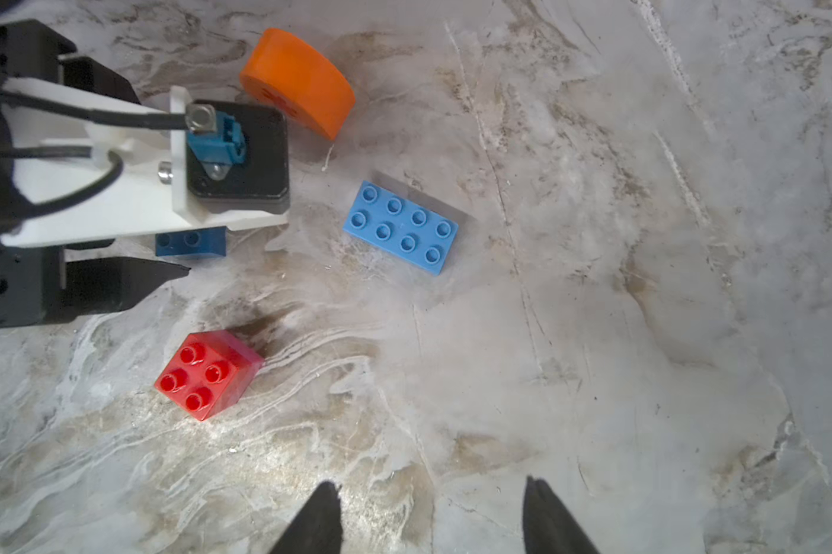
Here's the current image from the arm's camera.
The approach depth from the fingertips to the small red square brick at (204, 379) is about 0.099 metres.
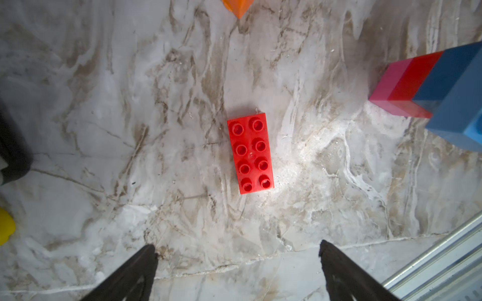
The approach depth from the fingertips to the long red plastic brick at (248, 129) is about 0.070 metres.
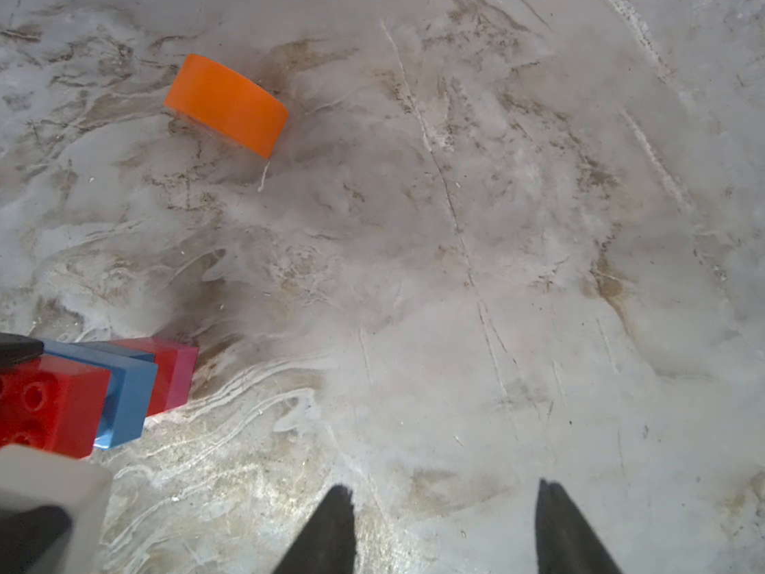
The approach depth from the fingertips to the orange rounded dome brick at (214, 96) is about 0.198 metres.
